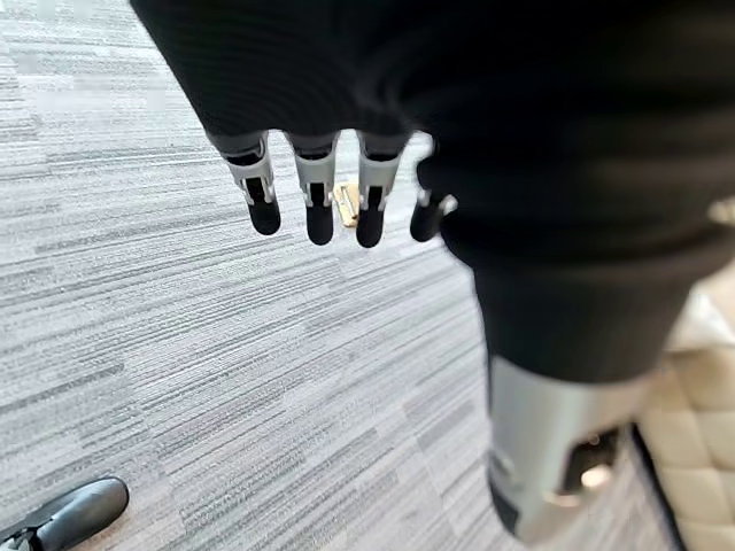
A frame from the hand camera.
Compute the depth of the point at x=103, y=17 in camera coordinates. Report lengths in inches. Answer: 24in
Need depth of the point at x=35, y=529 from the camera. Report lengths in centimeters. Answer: 41cm
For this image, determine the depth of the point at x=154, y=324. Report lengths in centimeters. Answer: 56cm
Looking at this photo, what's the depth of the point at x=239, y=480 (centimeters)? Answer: 58cm
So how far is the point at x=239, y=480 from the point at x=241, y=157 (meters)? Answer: 0.59m
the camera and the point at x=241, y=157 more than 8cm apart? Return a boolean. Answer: True
